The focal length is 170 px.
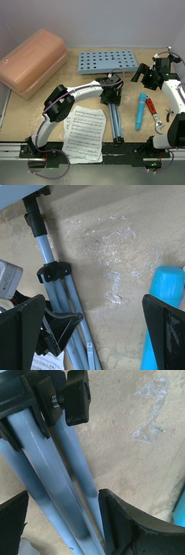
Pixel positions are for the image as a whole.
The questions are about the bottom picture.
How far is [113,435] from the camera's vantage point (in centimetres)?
14.9

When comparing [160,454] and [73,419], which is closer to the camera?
[73,419]

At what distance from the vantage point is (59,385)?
0.277ft

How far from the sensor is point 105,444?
15.0cm

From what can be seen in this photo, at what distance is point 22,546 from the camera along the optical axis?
0.16 metres

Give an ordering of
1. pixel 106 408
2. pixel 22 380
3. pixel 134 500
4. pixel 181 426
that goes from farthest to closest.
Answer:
pixel 134 500, pixel 181 426, pixel 106 408, pixel 22 380

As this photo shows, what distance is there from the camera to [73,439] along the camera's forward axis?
117mm

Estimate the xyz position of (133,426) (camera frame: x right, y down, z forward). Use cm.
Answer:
(3.6, -3.2, 15.2)

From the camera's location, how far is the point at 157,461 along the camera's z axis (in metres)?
0.19

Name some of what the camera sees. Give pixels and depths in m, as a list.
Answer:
- black collar [5,405]: 0.060 m

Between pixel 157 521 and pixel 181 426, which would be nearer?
pixel 157 521

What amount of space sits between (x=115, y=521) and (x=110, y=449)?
7.3cm

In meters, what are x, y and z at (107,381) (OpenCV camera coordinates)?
(0.011, -0.059, 0.124)

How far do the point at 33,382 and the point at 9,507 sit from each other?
0.07m

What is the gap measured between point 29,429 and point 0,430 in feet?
0.04

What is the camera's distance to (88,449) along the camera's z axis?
0.478 ft

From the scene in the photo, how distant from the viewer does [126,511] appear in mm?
93

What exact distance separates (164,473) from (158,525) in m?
0.14
